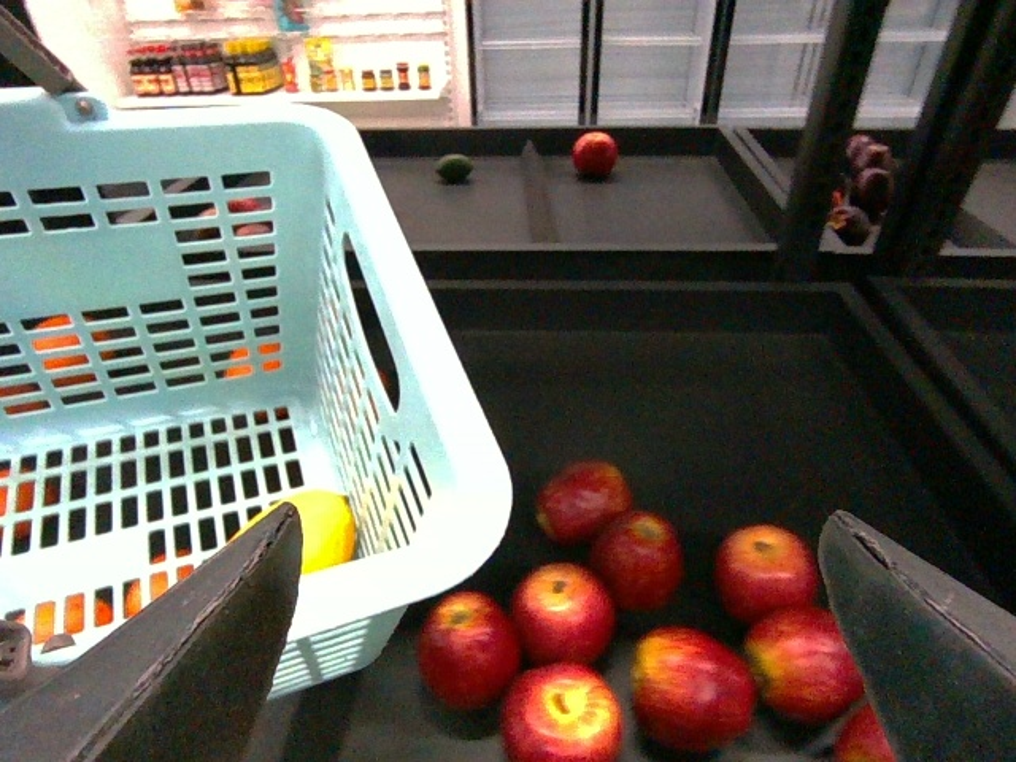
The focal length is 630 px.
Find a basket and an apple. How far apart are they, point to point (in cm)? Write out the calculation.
Basket: at (192, 380), depth ≈ 41.2 cm
Apple: at (562, 710), depth ≈ 37.6 cm
Offset in the image plane ≈ 31.0 cm
Depth offset = 41.2 - 37.6 = 3.6 cm
Total distance = √(offset in the image plane² + depth offset²) = √(31.0² + 3.6²) = 31.2 cm
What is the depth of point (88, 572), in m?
0.349
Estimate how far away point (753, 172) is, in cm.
109.3
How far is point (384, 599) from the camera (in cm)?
17.8
